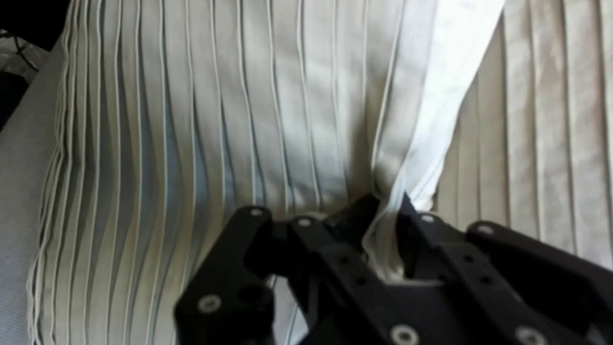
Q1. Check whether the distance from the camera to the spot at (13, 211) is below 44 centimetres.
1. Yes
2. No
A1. 1

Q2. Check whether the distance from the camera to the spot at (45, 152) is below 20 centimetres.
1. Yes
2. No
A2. 2

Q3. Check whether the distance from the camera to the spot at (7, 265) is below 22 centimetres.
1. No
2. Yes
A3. 1

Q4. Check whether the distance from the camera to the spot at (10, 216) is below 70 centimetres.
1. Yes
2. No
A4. 1

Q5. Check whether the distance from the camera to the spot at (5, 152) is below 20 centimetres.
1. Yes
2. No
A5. 2

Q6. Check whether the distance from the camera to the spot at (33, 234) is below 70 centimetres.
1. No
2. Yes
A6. 2

